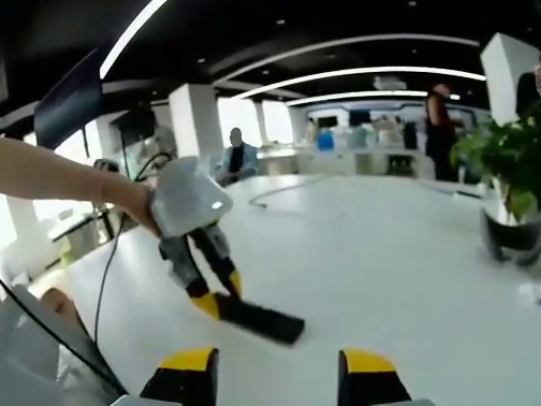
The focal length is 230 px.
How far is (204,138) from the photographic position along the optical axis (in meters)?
3.67

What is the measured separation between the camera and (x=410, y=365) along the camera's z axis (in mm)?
154

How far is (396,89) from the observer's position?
377.8 cm

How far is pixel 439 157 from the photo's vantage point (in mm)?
1707

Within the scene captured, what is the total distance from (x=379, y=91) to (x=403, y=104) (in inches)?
22.29

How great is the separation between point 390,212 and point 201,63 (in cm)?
361.1

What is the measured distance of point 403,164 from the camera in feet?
9.23

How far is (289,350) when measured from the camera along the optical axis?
0.21 m

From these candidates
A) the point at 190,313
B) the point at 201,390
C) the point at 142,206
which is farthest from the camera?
the point at 190,313

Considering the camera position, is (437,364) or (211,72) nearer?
(437,364)

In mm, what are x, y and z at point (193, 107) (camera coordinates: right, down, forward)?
(-1272, -1642, 3457)

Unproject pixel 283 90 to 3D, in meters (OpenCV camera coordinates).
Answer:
(0.288, -2.602, 4.780)

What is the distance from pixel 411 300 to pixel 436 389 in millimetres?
143

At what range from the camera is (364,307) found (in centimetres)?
25.6

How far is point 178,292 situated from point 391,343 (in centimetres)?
34.0

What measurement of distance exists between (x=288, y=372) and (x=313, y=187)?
0.80 meters

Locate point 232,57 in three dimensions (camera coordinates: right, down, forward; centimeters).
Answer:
(-59.1, -231.6, 301.1)

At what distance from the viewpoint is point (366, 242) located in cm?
42.6

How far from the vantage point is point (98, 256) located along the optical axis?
1.945 feet

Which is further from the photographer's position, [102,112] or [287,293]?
[102,112]

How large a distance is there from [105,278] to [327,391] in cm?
54.3

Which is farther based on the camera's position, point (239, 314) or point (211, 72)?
point (211, 72)

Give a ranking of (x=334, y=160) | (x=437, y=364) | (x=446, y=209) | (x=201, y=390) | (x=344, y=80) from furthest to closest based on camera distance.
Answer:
(x=344, y=80)
(x=334, y=160)
(x=446, y=209)
(x=437, y=364)
(x=201, y=390)
